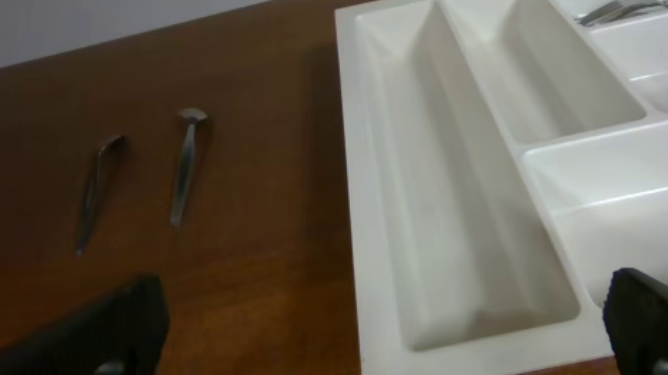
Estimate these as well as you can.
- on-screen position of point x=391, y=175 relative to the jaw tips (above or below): above
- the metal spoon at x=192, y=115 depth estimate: 16.8 in
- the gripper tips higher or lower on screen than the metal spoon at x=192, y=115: lower
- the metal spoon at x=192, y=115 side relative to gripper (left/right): left
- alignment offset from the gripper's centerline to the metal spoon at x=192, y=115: left: 7.2 in, down: 4.0 in
